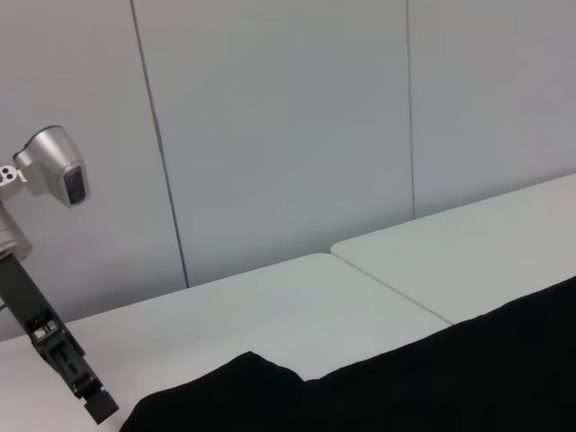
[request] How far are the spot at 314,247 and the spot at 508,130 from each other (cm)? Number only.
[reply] 40.0
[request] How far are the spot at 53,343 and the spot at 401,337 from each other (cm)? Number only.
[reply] 32.1
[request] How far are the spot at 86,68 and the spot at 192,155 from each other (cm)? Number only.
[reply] 16.2
